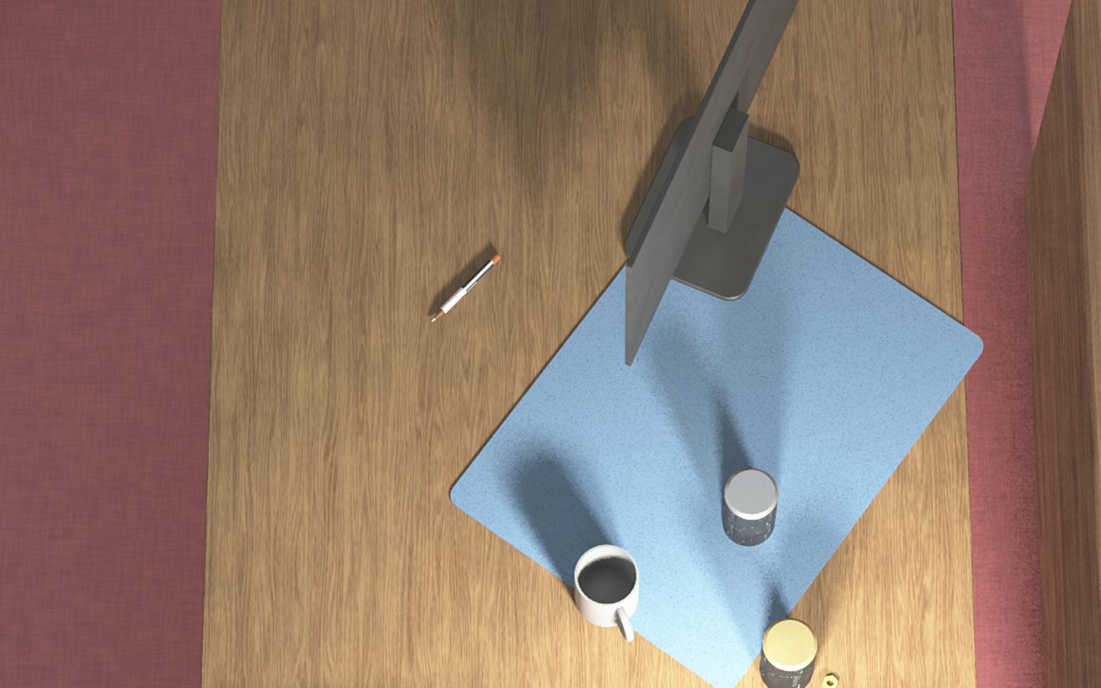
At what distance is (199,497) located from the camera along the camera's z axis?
6.199 m

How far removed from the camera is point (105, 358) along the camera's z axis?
20.591ft

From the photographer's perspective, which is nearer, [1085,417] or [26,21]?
[1085,417]

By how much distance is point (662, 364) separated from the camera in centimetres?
530.3

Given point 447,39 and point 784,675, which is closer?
point 784,675

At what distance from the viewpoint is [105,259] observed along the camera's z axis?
20.769ft

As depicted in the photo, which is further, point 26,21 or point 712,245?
point 26,21

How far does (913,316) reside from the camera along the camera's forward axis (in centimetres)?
532.0

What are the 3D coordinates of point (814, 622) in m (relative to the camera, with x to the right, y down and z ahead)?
(0.327, 0.345, 5.187)

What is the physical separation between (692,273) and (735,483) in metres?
0.340

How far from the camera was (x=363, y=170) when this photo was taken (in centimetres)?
540.1

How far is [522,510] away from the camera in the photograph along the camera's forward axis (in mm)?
5239

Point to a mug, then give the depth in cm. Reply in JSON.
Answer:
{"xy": [607, 587], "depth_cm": 519.9}

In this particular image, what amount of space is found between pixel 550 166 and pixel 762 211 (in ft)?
0.921

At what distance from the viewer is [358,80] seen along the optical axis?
5445 mm

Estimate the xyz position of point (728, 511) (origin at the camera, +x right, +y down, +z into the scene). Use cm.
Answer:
(21.8, 20.5, 513.0)

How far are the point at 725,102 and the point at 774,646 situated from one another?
2.169 ft

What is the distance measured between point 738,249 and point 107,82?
1.452 metres

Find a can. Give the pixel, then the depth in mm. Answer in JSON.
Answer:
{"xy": [750, 506], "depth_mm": 5109}
